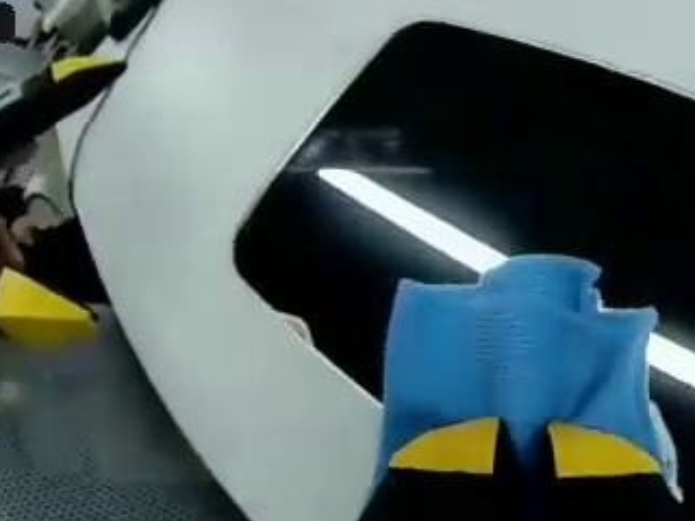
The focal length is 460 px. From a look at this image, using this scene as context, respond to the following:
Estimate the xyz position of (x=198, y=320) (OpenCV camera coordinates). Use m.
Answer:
(-0.077, 0.030, 0.223)

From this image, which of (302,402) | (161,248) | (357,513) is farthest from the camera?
(161,248)

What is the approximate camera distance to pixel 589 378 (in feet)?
0.326

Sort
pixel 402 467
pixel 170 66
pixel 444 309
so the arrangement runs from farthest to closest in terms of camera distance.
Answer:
1. pixel 170 66
2. pixel 444 309
3. pixel 402 467

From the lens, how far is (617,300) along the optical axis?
12.4 cm

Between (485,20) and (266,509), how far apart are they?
24.8 cm

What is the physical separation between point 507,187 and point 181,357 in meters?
0.175

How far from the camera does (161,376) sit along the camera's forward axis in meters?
0.225

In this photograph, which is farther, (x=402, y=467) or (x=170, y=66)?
(x=170, y=66)

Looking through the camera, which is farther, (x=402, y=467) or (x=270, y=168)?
(x=270, y=168)

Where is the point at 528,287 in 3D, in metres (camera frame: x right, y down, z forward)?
(0.047, 0.008, 0.113)

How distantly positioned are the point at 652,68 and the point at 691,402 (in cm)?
13.8

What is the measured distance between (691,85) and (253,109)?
23.5cm

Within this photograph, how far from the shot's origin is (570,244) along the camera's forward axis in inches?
5.44

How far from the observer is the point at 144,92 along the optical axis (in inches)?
14.64

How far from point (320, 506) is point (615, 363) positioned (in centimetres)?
12.1

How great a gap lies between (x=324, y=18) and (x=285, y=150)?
0.106m

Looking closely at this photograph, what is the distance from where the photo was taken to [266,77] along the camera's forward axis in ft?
0.893

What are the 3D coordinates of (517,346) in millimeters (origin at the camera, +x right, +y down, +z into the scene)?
(41, 22, 107)

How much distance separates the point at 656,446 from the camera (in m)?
0.094

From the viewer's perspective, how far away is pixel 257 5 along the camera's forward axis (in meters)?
0.330

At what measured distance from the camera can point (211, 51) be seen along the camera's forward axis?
33.2cm

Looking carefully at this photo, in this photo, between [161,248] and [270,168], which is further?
[161,248]
